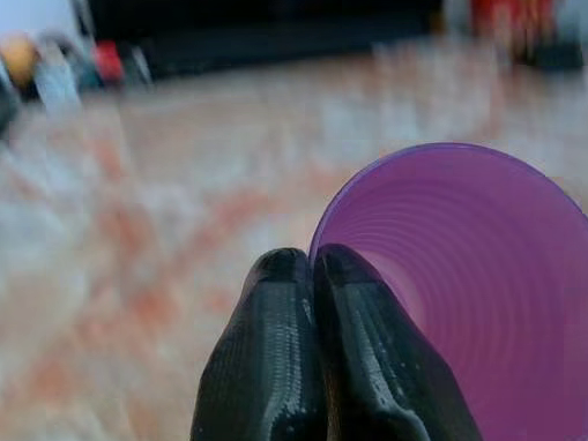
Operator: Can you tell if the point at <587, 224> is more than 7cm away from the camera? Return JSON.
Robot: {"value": true}
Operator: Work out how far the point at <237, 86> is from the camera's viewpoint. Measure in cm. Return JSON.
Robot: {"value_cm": 79.9}
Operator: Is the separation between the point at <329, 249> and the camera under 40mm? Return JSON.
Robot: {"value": false}
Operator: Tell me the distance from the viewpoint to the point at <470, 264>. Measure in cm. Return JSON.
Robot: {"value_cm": 14.5}
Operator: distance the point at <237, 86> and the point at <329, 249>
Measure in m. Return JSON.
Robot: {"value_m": 0.750}
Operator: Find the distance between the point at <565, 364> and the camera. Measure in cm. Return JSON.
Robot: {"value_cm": 11.5}
